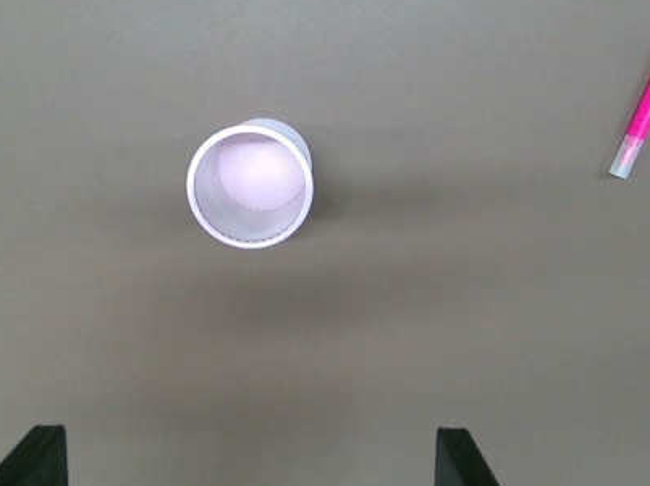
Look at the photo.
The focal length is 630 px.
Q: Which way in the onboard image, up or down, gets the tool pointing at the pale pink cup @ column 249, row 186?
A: Head up to aim at the pale pink cup @ column 249, row 186.
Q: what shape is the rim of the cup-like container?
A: round, like a circle
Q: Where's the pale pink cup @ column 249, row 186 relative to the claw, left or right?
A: Left, no doubt.
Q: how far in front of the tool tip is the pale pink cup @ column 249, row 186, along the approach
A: 0.375 metres more.
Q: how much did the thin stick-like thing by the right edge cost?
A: there's no way to tell its price from the photo.
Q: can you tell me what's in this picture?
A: a white mesh cup-like holder sits on a plain grey surface, with part of a bright pink pen-like object at the right edge and two dark gripper fingers at the bottom.
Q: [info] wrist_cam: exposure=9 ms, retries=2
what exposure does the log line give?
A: the log gives an exposure of 9 ms.
